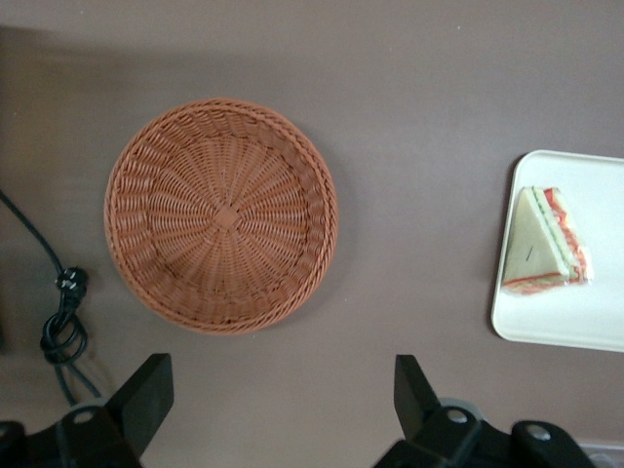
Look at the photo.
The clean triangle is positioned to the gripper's right.
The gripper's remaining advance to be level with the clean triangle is 29.6 centimeters.
